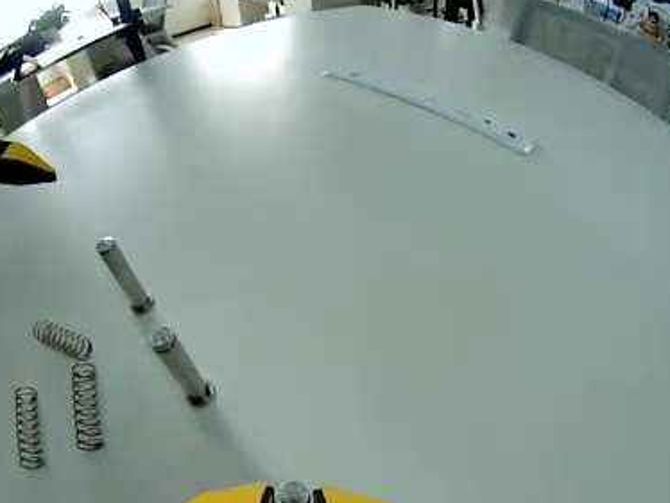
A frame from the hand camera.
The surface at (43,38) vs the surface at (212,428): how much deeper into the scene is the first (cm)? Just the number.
157.6

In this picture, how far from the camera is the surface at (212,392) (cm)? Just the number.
18.4

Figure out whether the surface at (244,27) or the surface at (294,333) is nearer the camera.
surface at (294,333)

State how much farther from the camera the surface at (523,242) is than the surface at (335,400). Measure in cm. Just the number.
8.6

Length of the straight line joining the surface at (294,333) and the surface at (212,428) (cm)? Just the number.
7.1

